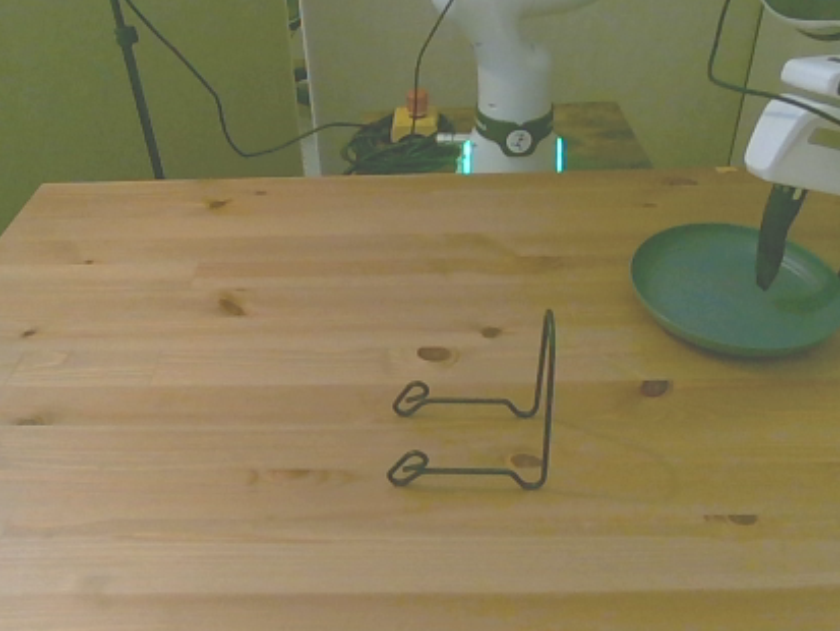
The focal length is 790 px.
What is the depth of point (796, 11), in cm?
67.4
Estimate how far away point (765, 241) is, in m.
0.717
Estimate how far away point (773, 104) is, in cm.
67.6
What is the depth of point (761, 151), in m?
0.672
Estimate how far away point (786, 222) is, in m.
0.697
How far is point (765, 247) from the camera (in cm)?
71.7
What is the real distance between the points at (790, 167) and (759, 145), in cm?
3.1
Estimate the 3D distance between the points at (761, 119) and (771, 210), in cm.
8.5
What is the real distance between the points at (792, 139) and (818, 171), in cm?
4.5
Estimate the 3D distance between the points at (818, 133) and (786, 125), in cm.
3.6
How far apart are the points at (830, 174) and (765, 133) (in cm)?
6.8
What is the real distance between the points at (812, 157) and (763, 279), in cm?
11.9
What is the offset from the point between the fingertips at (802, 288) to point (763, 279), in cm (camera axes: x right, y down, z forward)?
-4.5, -0.9, -1.9
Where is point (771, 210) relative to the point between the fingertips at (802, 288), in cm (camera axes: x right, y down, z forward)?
-4.3, -7.1, -3.0
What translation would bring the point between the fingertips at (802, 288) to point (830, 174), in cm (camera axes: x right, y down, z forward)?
-0.7, -10.2, -6.0
